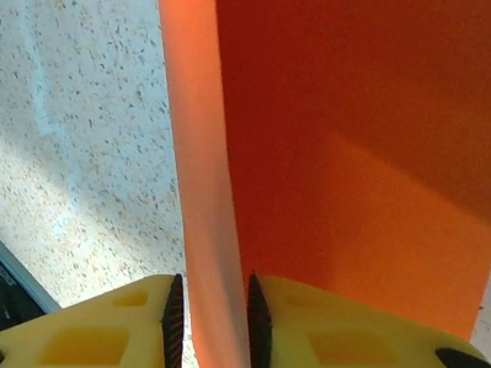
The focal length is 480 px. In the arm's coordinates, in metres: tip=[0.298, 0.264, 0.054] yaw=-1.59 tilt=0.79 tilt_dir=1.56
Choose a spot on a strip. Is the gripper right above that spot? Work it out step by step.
Strip: at (367, 40)
Going straight down, the gripper lands at: (292, 237)
Gap right in the image ≈ 0.007 m
Gap up in the image ≈ 0.045 m
Image right, in the arm's axes = (cos(yaw), sin(yaw)) = (cos(-1.59), sin(-1.59)) = (-0.019, -1.000)
Image up, in the arm's axes = (-sin(yaw), cos(yaw)) = (1.000, -0.019)
Move = gap right * image right + gap up * image up = 0.007 * (-0.019, -1.000) + 0.045 * (1.000, -0.019) = (0.045, -0.008) m
New position = tip + move = (0.298, 0.264) + (0.045, -0.008) = (0.343, 0.256) m
Distance to move = sqrt(0.045^2 + (-0.008)^2) = 0.046 m
Lined up (within 0.02 m)? 0.046 >= 0.02, so no
